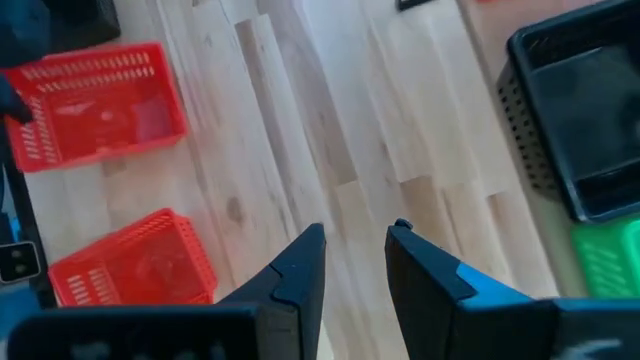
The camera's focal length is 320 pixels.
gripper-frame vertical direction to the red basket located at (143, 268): Down.
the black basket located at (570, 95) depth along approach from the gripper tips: 0.141m.
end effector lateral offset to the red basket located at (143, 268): 0.233m left.
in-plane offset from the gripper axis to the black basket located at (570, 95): 0.165m right, 0.033m up.
